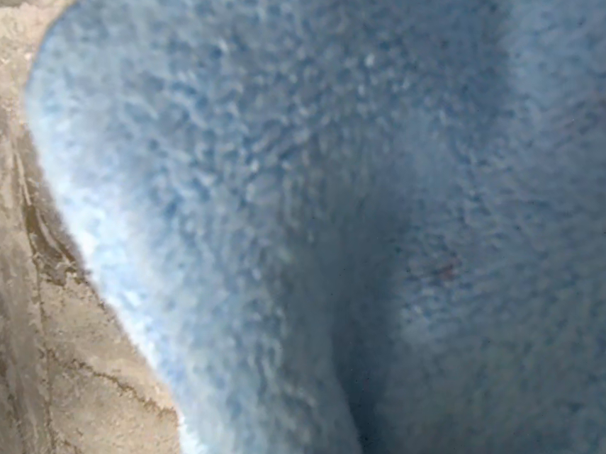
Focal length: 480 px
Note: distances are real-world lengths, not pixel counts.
Length of the straight line joining the spot at pixel x=1, y=205 and the spot at pixel x=55, y=453? Round it.
Answer: 4 inches
Report the depth value at the spot at pixel x=18, y=134. Round it.
Answer: 7 inches
Estimate the distance between the camera and the spot at pixel x=8, y=197. Round it.
Answer: 7 inches
Is the spot at pixel x=55, y=453 nearer the camera than the spot at pixel x=94, y=370 is?
Answer: nope
